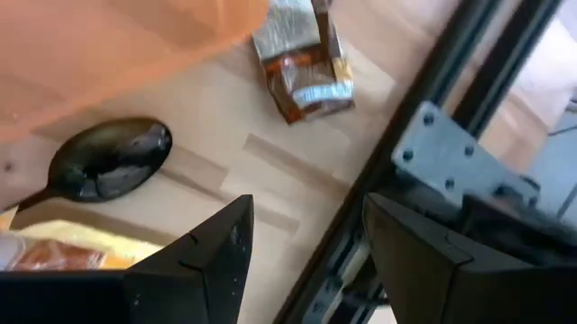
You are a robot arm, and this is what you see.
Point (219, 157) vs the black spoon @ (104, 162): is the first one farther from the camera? Yes.
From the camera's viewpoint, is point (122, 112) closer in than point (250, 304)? Yes.
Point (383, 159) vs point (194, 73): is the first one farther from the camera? Yes.
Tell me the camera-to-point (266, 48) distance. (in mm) 177 mm.
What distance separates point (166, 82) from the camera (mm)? 173 mm.
